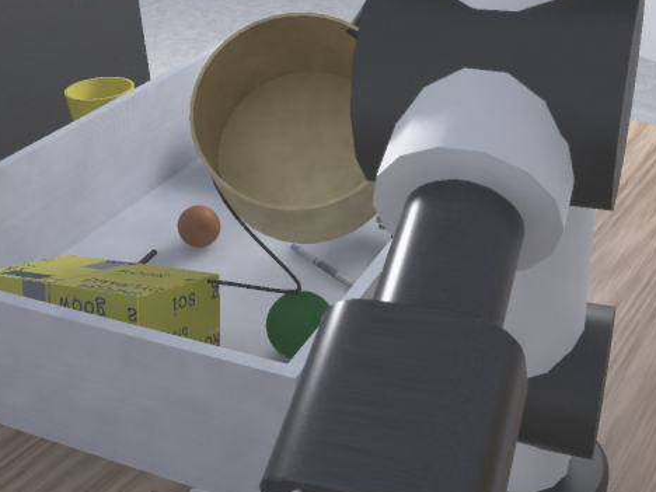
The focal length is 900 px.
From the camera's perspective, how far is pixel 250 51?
2.482 ft

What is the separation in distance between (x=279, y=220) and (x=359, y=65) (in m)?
0.38

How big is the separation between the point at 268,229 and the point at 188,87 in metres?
0.37

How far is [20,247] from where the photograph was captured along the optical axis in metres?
0.85

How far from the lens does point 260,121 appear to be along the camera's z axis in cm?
80.3

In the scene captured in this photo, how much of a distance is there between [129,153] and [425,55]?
69.9 centimetres

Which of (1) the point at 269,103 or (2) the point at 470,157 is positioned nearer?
(2) the point at 470,157

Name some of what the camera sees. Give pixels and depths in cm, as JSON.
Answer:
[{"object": "pot", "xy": [289, 121], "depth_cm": 80.1}, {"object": "pencil", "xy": [323, 265], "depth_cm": 85.3}, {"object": "ball", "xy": [295, 320], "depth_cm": 70.2}]

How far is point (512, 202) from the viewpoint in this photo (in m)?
0.31

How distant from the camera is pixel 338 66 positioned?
79.4 cm

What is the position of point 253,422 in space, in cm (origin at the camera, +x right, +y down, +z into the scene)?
(-4.7, 11.0, 56.0)

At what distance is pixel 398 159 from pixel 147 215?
70.1cm

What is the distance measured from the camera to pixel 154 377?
581mm

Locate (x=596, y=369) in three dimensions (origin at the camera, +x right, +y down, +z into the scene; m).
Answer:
(0.148, 0.068, 0.490)

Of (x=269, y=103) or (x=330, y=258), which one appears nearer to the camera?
(x=269, y=103)

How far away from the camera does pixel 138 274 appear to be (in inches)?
27.96

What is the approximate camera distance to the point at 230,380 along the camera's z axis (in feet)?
1.81
